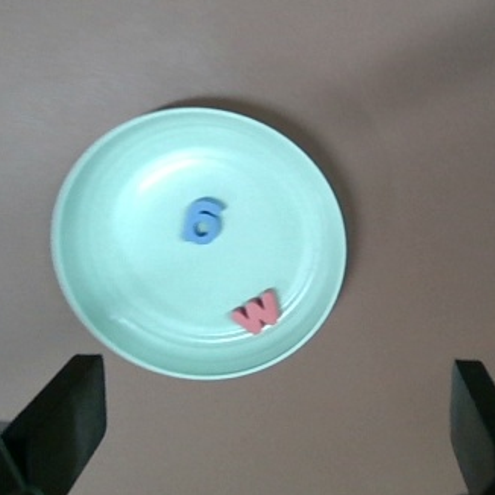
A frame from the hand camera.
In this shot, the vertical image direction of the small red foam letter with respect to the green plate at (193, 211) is down.
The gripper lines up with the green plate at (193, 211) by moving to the left.
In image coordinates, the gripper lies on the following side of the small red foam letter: right.
